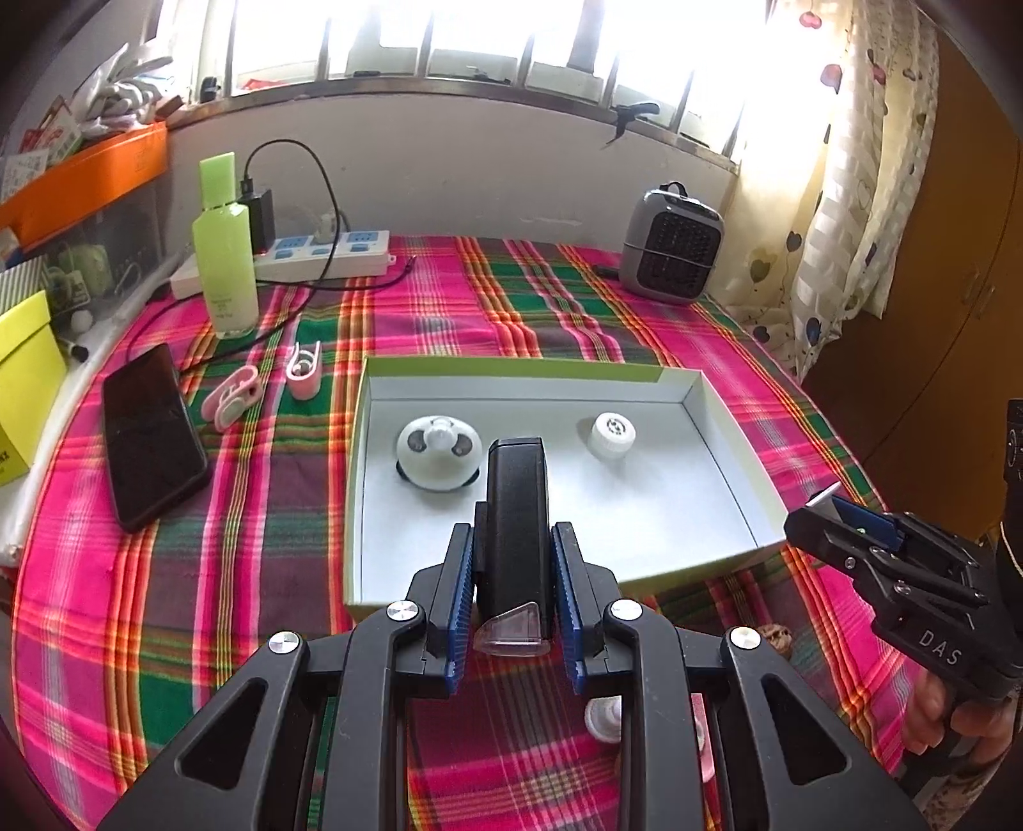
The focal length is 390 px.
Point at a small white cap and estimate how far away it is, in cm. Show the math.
Position in the image: (612, 434)
Opposite edges: (591, 429), (633, 443)
Size in the image = sqrt((633 - 591)^2 + (443 - 429)^2) = 44 px
Physical size ≈ 2.8 cm
Depth = focal length * physical size / size in the image = 390 * 2.8 / 44 = 24.8 cm
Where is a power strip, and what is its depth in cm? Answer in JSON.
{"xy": [296, 257], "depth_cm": 32.4}
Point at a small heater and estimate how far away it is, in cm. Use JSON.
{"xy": [672, 240], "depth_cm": 37.9}
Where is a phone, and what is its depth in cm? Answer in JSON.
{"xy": [172, 459], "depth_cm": 17.1}
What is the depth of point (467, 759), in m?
0.121
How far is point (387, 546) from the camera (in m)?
0.180
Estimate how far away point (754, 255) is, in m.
0.576
